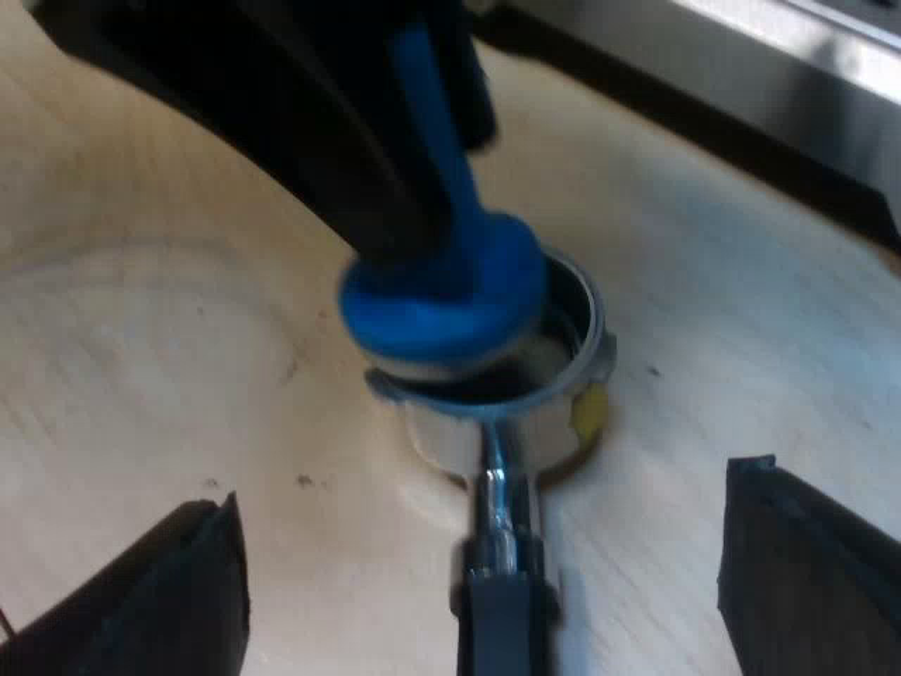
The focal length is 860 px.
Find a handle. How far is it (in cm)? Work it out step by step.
Position in the image: (504, 611)
Opposite edges: (459, 626), (551, 626)
Apparent span = 551 - 459 = 92 px
Physical span ~ 2.0 cm
Depth = focal length * physical span / apparent span = 860 * 2.0 / 92 = 18.7 cm
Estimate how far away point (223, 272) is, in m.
0.291
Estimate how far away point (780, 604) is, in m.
0.095
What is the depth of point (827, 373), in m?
0.246
